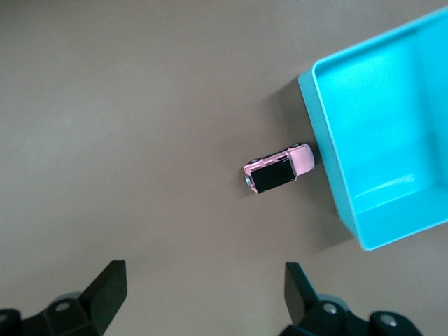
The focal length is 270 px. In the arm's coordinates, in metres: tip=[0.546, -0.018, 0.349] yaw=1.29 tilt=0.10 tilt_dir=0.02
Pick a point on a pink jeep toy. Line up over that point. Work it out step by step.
Pink jeep toy: at (278, 169)
Going straight down, the gripper lands at: (212, 161)
Offset right in the image ≈ 0.116 m
Offset up in the image ≈ -0.010 m
Image right, in the arm's axes = (cos(yaw), sin(yaw)) = (cos(1.29), sin(1.29)) = (0.277, 0.961)
Image up, in the arm's axes = (-sin(yaw), cos(yaw)) = (-0.961, 0.277)
Move = offset right · image right + offset up · image up = 0.116 · (0.277, 0.961) + (-0.010) · (-0.961, 0.277) = (0.042, 0.109) m
New position = tip + move = (0.546, -0.018) + (0.042, 0.109) = (0.588, 0.091) m
Length of the move = √(0.042² + 0.109²) = 0.117 m
Already lined up (within 0.02 m)? 0.117 ≥ 0.02, so no
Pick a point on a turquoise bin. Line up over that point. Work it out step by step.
Turquoise bin: at (328, 168)
Going straight down, the gripper lands at: (212, 161)
Offset right in the image ≈ 0.212 m
Offset up in the image ≈ -0.014 m
Image right, in the arm's axes = (cos(yaw), sin(yaw)) = (cos(1.29), sin(1.29)) = (0.277, 0.961)
Image up, in the arm's axes = (-sin(yaw), cos(yaw)) = (-0.961, 0.277)
Move = offset right · image right + offset up · image up = 0.212 · (0.277, 0.961) + (-0.014) · (-0.961, 0.277) = (0.072, 0.200) m
New position = tip + move = (0.546, -0.018) + (0.072, 0.200) = (0.618, 0.182) m
Length of the move = √(0.072² + 0.200²) = 0.213 m
Already lined up (within 0.02 m)? 0.213 ≥ 0.02, so no
